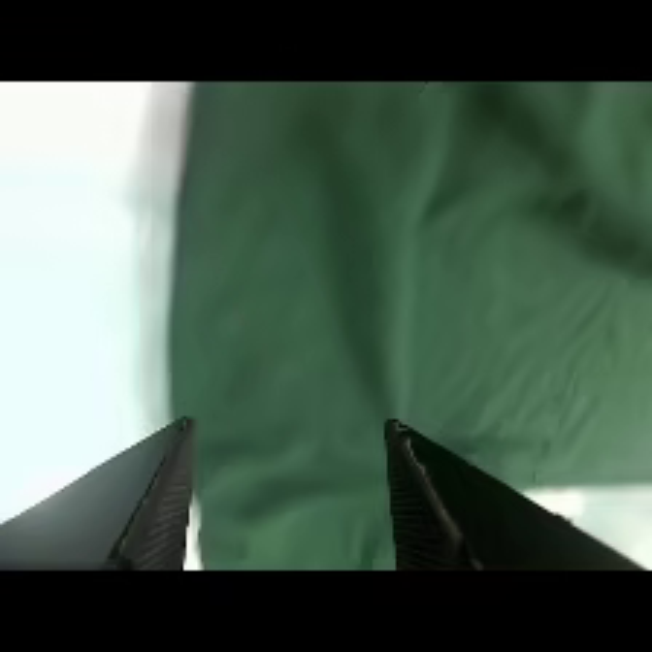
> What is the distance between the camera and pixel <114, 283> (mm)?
approx. 228 millimeters
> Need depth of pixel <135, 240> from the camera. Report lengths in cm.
approx. 22.7 centimeters
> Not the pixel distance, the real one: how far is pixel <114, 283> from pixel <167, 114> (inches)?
approx. 2.2 inches
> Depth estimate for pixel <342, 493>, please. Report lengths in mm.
approx. 350 millimeters
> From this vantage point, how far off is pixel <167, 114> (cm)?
approx. 21.8 centimeters
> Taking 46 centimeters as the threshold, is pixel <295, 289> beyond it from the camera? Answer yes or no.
no
